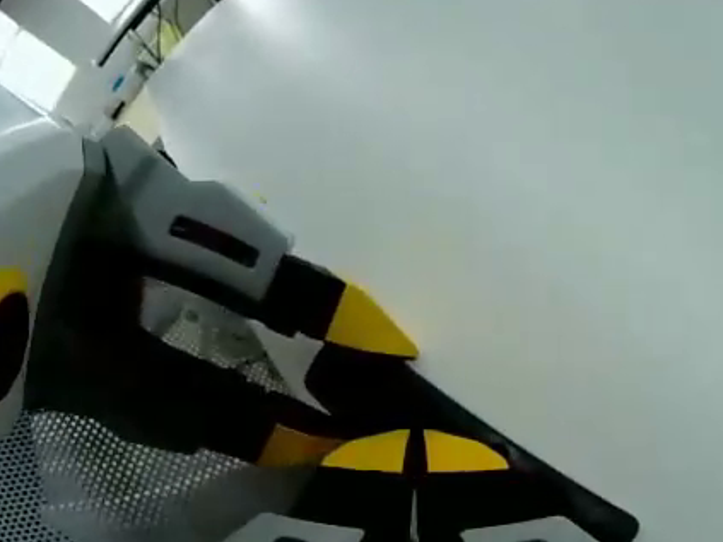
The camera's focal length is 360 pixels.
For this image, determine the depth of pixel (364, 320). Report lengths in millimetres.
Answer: Estimated at 119 millimetres.
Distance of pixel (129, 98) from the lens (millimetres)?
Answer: 3137 millimetres.
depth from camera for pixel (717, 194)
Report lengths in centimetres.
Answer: I'd say 10 centimetres.
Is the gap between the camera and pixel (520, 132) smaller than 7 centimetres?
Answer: no
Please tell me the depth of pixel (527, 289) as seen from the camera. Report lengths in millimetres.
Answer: It's about 136 millimetres away.
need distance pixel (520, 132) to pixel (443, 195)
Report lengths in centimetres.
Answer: My estimate is 5 centimetres.
